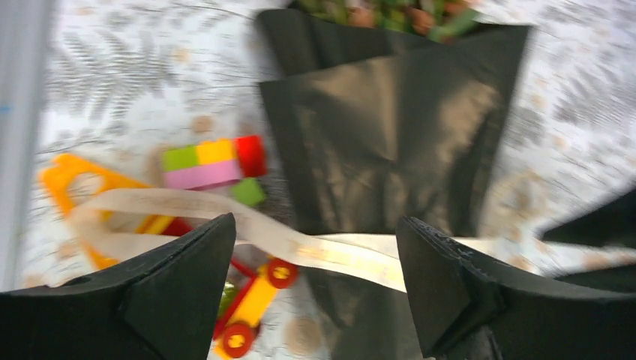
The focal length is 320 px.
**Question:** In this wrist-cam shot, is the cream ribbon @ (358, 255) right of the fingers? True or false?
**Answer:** True

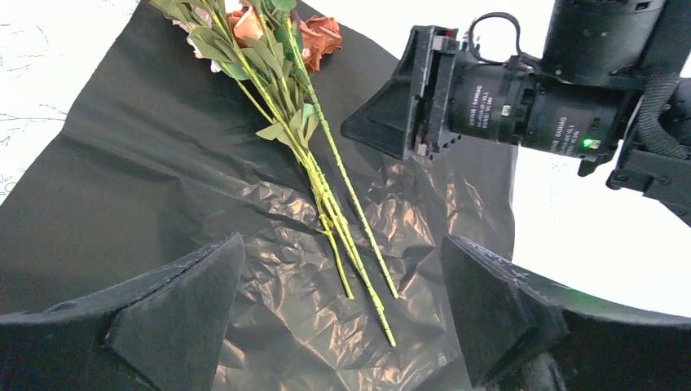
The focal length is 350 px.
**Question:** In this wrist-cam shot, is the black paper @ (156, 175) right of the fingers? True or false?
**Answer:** False

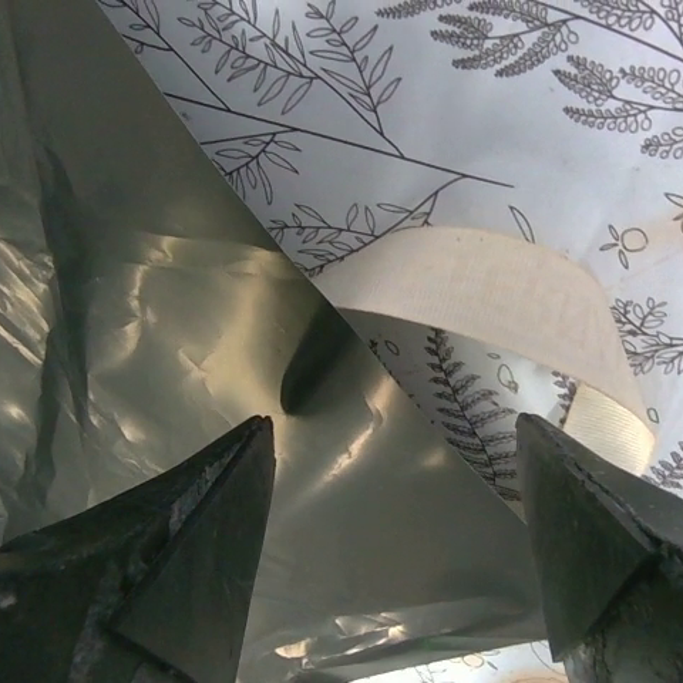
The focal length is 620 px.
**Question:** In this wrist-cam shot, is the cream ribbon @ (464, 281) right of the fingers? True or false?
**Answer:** True

